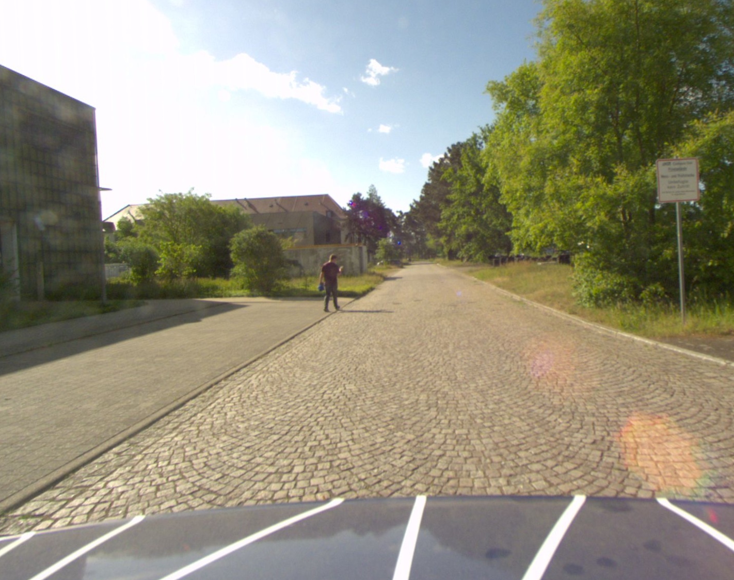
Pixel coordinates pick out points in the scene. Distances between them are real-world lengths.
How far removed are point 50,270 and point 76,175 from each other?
5.17 m

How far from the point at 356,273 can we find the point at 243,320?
69.8 feet

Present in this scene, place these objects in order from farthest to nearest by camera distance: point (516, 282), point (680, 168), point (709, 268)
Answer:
point (516, 282), point (709, 268), point (680, 168)

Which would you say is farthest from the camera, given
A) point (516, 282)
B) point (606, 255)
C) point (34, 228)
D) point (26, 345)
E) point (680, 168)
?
point (34, 228)

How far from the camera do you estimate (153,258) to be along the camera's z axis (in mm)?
25441

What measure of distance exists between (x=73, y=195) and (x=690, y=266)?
27321mm

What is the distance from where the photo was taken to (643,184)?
31.8 ft

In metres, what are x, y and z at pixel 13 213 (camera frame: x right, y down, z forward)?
(-14.93, -3.37, 22.06)

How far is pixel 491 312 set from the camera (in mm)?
13473

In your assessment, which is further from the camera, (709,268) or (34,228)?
(34,228)

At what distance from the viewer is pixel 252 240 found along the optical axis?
21434mm

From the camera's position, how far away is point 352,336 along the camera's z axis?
1053 centimetres

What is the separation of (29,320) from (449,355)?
42.7ft

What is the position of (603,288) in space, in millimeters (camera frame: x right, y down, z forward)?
(4920, -32, 9163)

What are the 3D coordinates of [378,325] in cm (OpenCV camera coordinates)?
(37, 88, 1188)

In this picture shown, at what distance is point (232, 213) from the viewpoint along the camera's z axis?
122 ft

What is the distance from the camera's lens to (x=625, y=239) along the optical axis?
11061mm

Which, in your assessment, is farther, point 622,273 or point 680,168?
point 622,273

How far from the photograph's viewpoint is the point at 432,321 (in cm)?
1215

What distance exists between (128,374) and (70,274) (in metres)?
20.5

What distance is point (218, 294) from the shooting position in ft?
73.8

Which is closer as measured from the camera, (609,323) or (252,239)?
(609,323)

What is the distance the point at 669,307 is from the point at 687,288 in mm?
758
